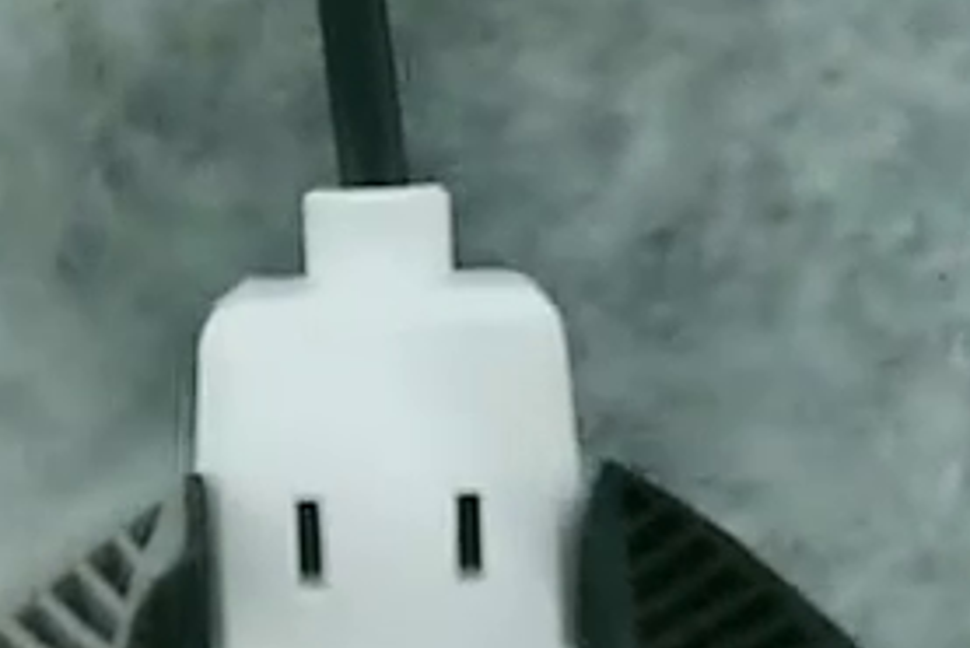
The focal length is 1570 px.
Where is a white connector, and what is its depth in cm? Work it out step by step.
Location: (386, 415)
Edge pixels: (218, 563), (568, 551)
Apparent span = √((568 − 218)² + (563 − 551)²) = 350 px
Real span ≈ 2.6 cm
Depth = focal length × real span / apparent span = 1570 × 2.6 / 350 = 11.7 cm
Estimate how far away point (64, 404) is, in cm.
13.7
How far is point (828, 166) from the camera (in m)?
0.13
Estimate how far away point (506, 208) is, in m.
0.13
